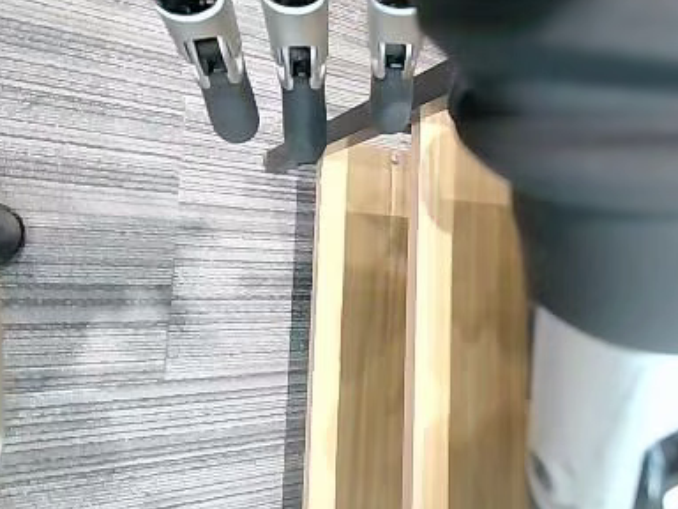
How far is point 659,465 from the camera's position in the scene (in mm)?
68

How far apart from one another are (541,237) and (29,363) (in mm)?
547

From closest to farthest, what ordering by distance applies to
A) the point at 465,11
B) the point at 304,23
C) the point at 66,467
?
the point at 465,11 → the point at 304,23 → the point at 66,467

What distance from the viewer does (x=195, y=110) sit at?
0.570 meters

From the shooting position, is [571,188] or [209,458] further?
[209,458]

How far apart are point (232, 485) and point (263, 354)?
0.466ft

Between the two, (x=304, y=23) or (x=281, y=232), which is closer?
(x=304, y=23)

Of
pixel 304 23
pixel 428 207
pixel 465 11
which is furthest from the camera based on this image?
pixel 428 207

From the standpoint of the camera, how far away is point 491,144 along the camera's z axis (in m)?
0.062

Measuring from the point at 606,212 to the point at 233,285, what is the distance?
1.837 ft

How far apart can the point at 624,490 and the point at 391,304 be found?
50.1 centimetres

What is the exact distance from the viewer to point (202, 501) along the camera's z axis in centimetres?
58.5

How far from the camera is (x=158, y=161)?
552mm

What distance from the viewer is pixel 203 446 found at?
23.01 inches

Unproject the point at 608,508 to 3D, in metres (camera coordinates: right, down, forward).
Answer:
(0.035, 0.033, 0.072)

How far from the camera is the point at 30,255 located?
0.499 m

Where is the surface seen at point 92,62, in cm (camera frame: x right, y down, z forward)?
(-24.6, -19.2, 52.0)

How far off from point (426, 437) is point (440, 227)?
0.473 ft

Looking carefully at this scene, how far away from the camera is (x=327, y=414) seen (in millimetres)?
544

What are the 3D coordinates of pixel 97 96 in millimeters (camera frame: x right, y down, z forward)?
(-242, -159, 523)

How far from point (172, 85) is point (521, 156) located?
1.844 ft

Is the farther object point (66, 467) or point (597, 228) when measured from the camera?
point (66, 467)

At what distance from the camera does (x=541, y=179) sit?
0.194ft
